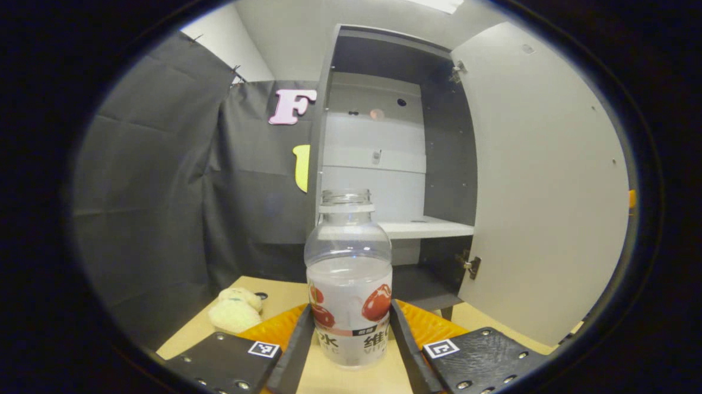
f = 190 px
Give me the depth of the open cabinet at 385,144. Its depth is about 24.6 in.
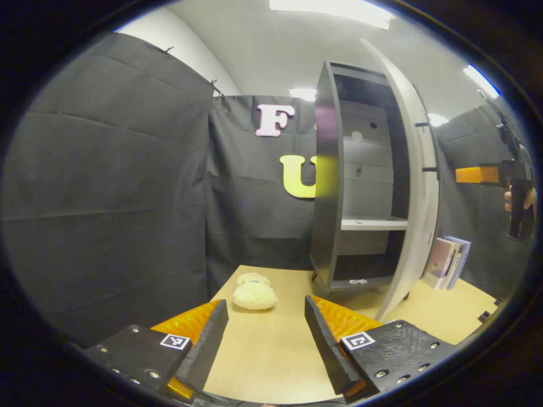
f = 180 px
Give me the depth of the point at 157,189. Its depth is about 30.5 in.
